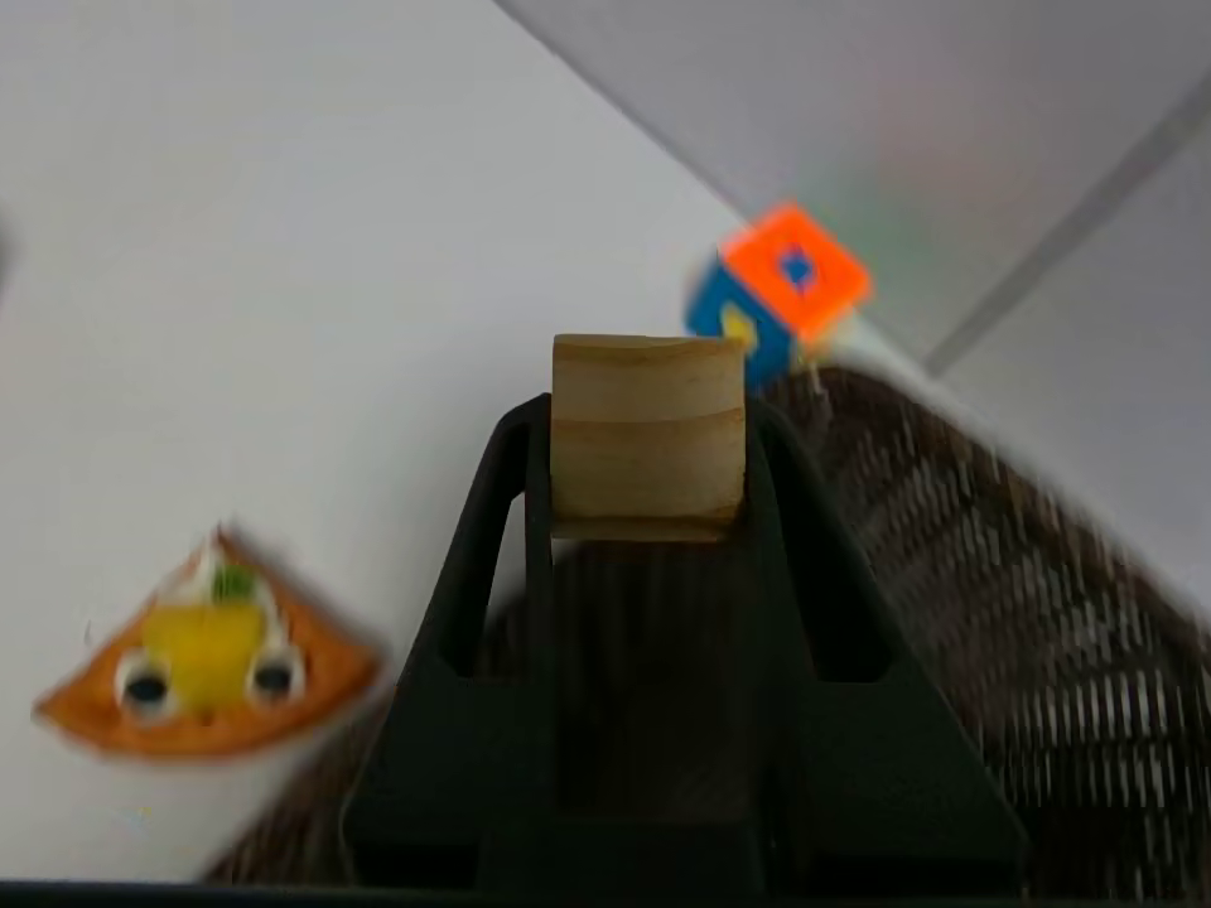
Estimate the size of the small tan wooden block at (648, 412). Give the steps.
Actual size ≈ 2.9 cm
Edge pixels: (645, 540), (650, 338)
Apparent size = √((650 − 645)² + (540 − 338)²) = 202 px
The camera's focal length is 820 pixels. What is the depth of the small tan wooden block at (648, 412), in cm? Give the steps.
Distance = focal length × actual size ÷ apparent size = 820 × 2.9 ÷ 202 = 11.8 cm
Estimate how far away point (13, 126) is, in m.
0.42
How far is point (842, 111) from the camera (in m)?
0.40
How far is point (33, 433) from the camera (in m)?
0.35
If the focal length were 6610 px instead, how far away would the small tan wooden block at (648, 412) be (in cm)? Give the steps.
Distance = focal length × actual size ÷ apparent size = 6610 × 2.9 ÷ 202 = 94.9 cm
